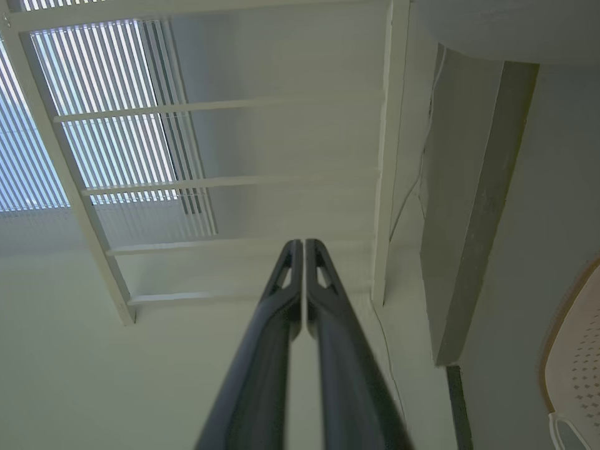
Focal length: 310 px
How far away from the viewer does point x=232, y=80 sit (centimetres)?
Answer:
86.9 centimetres
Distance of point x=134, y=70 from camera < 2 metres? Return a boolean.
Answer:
true
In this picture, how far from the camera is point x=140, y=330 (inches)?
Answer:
40.9 inches
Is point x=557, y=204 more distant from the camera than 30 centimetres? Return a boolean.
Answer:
true
